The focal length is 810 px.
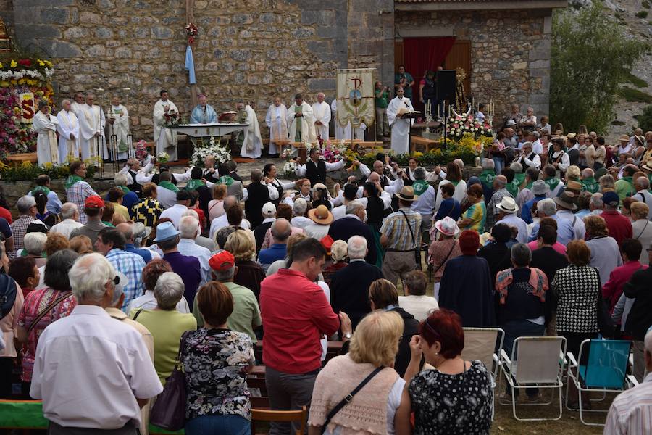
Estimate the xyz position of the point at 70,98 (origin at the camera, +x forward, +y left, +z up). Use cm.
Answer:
(1873, 594, 275)

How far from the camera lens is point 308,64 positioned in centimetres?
1959

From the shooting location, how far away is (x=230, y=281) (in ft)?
18.9

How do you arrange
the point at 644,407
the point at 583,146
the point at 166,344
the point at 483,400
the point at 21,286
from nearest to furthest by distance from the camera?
the point at 644,407
the point at 483,400
the point at 166,344
the point at 21,286
the point at 583,146

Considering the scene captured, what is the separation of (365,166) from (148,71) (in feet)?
25.2

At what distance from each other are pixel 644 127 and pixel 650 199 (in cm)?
2284

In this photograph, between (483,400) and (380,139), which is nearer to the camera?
(483,400)

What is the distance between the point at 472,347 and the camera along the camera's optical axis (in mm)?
6227

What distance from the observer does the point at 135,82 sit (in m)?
19.1

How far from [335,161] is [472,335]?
9652mm

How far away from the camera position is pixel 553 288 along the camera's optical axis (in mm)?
6785

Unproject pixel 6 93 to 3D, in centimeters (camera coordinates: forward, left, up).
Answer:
(1681, 667, 258)

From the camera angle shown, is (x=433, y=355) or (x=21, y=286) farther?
(x=21, y=286)

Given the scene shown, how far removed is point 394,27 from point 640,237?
44.1 feet

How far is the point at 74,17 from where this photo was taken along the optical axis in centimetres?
1852

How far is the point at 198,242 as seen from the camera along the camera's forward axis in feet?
25.8

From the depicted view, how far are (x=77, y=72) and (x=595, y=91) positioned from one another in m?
18.5

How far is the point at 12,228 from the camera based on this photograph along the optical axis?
343 inches

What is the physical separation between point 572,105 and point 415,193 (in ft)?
59.4

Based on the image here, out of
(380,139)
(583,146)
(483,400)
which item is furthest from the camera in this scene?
(380,139)

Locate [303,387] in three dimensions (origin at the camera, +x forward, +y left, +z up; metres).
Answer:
(5.01, 0.14, -1.06)

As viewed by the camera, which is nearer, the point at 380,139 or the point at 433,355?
the point at 433,355

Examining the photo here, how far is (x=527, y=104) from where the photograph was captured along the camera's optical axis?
22.1 m
